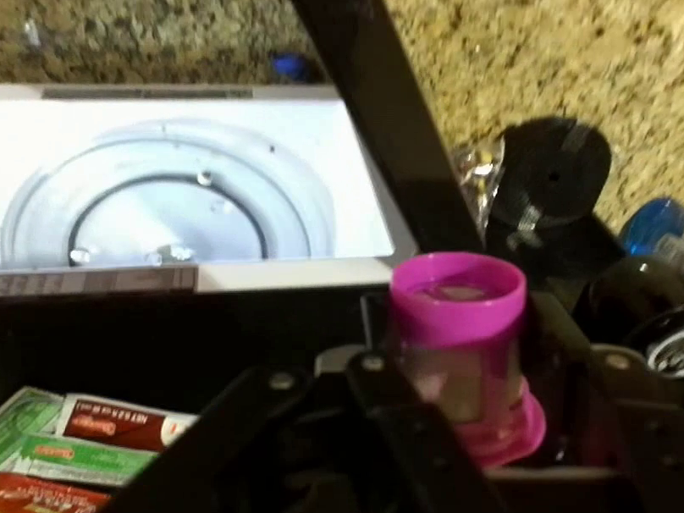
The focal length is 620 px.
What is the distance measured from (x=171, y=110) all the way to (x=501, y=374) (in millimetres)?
416

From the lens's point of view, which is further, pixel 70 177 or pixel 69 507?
pixel 70 177

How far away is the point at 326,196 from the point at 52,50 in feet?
0.826

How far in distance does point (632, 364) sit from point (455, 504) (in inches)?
2.61

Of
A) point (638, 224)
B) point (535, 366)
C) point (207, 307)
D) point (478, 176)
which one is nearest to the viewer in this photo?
point (535, 366)

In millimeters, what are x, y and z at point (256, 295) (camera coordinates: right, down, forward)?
(-44, 20, 320)

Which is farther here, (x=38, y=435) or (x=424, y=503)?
(x=38, y=435)

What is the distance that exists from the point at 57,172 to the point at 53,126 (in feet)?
0.128

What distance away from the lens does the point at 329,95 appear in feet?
1.765

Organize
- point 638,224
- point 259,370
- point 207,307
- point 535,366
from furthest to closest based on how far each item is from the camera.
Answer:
point 638,224, point 207,307, point 535,366, point 259,370

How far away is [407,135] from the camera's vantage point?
275mm

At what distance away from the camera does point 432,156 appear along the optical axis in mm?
284

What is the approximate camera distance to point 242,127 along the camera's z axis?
517 millimetres

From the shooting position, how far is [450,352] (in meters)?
0.150

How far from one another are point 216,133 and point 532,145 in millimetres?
316

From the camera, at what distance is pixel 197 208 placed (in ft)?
1.817

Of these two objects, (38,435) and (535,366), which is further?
(38,435)

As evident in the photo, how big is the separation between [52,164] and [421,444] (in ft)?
1.616

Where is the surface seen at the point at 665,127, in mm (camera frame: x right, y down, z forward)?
(347, -138, 666)

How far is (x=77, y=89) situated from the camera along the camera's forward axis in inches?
19.69

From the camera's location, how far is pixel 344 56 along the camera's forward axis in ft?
0.811

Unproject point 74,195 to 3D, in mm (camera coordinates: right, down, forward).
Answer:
(-225, -51, 528)

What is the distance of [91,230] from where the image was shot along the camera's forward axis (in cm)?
55.3
